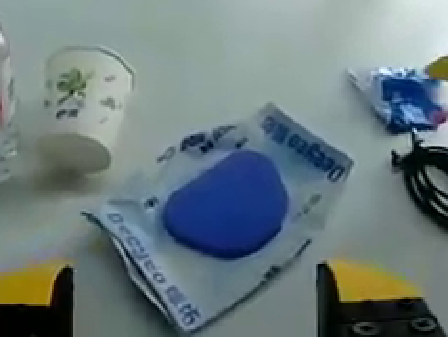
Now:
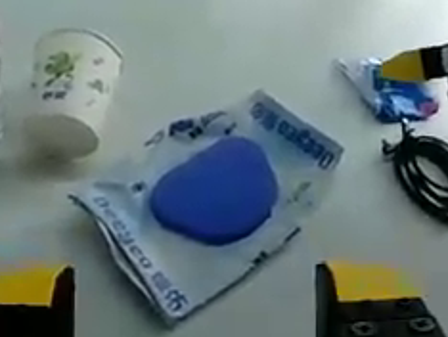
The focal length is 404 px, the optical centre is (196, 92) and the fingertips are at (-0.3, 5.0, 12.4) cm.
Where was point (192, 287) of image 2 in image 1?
[205, 301]
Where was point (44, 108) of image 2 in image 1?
[58, 126]
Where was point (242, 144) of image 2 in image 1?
[253, 158]
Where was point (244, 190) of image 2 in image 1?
[255, 204]
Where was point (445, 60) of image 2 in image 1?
out of view
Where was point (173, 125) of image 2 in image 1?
[184, 140]
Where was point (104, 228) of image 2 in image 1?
[118, 245]
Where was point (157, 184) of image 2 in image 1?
[169, 200]
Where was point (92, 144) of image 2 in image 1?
[105, 161]
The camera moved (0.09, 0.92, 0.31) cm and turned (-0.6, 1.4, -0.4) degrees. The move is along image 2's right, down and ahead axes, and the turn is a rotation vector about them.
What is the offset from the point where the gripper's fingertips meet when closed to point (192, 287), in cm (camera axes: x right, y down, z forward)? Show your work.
Match in image 1: (205, 301)
Lens distortion: too large to triangulate
Depth ≈ 23.6 cm
Right of the camera ≈ -0.3 cm
Down from the camera ≈ 12.4 cm
Offset = (right, down, depth) − fingertips = (-0.3, 12.4, 23.6) − (-0.3, 5.0, 12.4) = (0.0, 7.4, 11.2) cm
Would the fingertips close on that exact spot? no
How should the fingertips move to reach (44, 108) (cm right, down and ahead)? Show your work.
Match in image 1: (58, 126)
Lens distortion: too large to triangulate
Depth ≈ 25.2 cm
Right of the camera ≈ -9.9 cm
Down from the camera ≈ 1.0 cm
Offset = (right, down, depth) − fingertips = (-9.9, 1.0, 25.2) − (-0.3, 5.0, 12.4) = (-9.6, -4.0, 12.8) cm
Would the fingertips close on that exact spot? no
